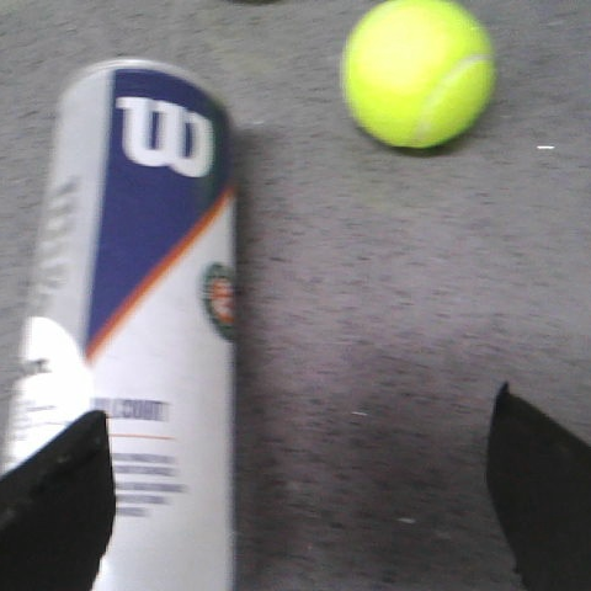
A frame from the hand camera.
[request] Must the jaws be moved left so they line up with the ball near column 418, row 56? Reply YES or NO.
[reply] NO
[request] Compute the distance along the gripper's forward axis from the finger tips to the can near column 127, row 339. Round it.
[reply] 3 inches
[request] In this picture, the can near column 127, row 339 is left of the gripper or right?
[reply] left
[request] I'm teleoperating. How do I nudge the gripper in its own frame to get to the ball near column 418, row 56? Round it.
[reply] 2 inches to the right; 3 inches up; 7 inches forward
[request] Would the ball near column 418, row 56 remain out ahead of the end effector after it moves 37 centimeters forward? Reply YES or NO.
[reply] NO
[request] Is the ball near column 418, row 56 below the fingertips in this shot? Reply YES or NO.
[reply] NO
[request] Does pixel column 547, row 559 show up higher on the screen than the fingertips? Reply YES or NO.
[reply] NO
